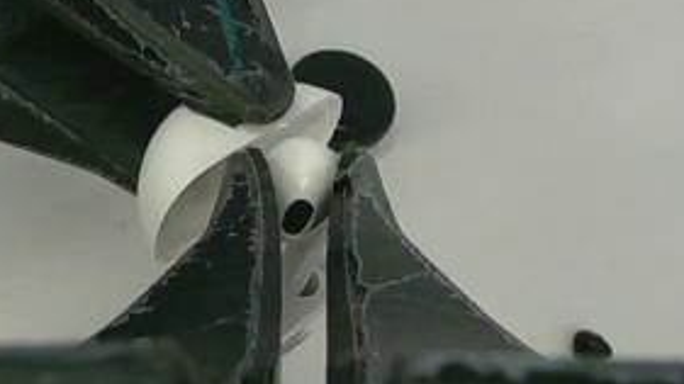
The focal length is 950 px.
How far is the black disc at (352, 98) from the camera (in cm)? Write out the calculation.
Physical size ≈ 4.6 cm
Edges: (328, 53), (376, 143)
Size in pixels = √((376 − 328)² + (143 − 53)²) = 102 px
Distance from the camera = focal length × physical size / size in pixels = 950 × 4.6 / 102 = 42.8 cm
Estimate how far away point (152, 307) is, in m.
0.087
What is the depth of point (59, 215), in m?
0.348
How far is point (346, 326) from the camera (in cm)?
8.3
